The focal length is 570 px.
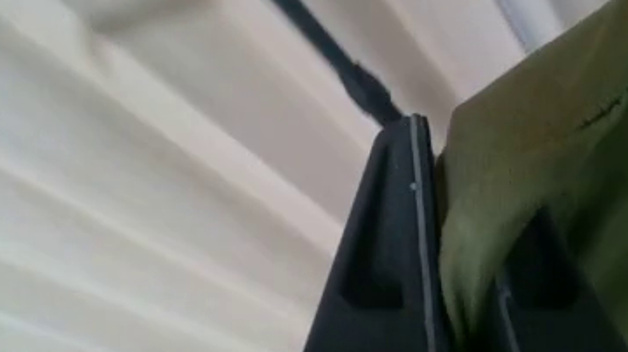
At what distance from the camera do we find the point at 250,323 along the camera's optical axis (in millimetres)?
1182

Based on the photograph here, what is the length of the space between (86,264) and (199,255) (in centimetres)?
17.6

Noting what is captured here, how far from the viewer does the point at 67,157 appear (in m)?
0.826

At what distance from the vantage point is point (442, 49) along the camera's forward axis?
0.773 metres

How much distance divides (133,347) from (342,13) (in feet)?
2.715

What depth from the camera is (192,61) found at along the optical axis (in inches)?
28.87

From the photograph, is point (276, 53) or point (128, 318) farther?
point (128, 318)

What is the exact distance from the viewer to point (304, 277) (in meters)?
1.110

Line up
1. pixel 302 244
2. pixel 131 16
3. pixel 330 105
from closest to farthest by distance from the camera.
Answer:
pixel 131 16, pixel 330 105, pixel 302 244

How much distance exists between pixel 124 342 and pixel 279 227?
0.421 meters

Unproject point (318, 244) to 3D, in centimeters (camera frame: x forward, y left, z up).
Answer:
(105.1, -1.0, -12.5)

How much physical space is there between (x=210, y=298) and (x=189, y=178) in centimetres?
30.3

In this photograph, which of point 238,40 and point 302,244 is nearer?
point 238,40

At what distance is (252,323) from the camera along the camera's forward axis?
1183 mm

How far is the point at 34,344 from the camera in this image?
1.149m

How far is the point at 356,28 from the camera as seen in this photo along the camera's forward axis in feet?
2.401

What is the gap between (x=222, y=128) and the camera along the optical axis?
0.786 meters

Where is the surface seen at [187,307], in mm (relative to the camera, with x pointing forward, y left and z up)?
(1117, 231, -245)

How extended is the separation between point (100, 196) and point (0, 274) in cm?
24.9

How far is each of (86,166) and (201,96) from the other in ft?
0.684

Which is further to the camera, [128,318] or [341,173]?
[128,318]

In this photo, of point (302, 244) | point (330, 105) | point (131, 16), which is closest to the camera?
point (131, 16)

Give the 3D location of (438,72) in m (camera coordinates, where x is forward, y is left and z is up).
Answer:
(0.817, -0.182, 0.151)
